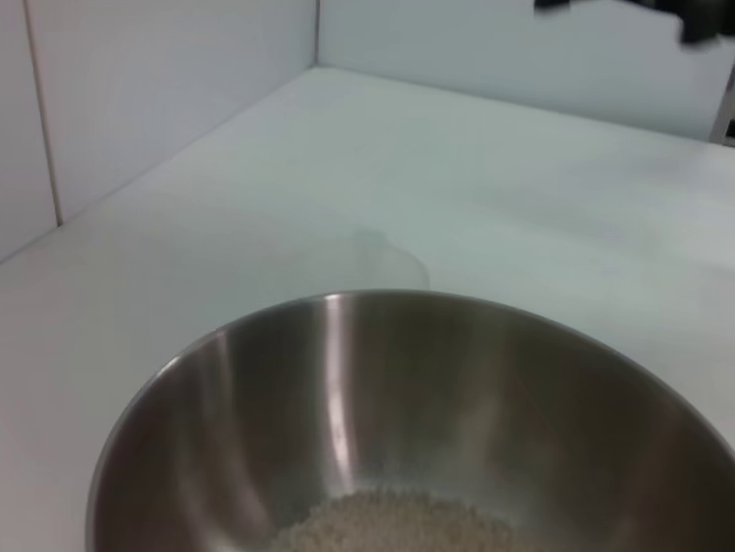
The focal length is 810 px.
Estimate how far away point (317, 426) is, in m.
0.366
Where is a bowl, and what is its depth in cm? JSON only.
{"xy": [252, 402], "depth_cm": 34.4}
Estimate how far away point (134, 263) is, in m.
0.535
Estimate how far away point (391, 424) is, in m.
0.376
